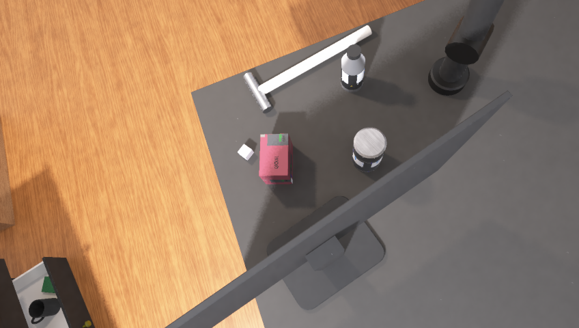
Measured from the camera, the cube at (246,152) is 90.4cm away.
Measured from the camera, the can at (368,149) is 76.9cm away.
Measured from the camera, the point at (323,272) is 82.4cm away.
Measured from the camera, the point at (134,238) is 177.8cm away.
Measured from the camera, the bottle at (352,69) is 83.4cm away.
Measured from the camera, the hammer at (300,68) is 94.5cm away.
The point at (269,206) lies at roughly 88.8cm from the camera.
